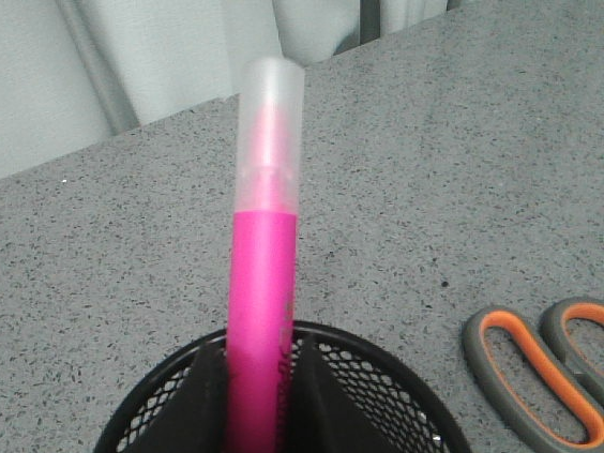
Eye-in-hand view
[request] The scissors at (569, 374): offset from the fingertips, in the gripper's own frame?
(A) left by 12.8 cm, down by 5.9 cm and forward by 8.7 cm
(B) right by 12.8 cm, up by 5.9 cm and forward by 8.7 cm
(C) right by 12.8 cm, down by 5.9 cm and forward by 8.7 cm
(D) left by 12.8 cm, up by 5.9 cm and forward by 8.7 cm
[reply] (C) right by 12.8 cm, down by 5.9 cm and forward by 8.7 cm
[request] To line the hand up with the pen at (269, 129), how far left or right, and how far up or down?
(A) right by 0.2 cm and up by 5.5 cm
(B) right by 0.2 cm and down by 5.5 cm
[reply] (A) right by 0.2 cm and up by 5.5 cm
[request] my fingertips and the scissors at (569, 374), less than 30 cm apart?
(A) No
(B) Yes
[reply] (B) Yes
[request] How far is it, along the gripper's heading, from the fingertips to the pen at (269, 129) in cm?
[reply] 0.7 cm
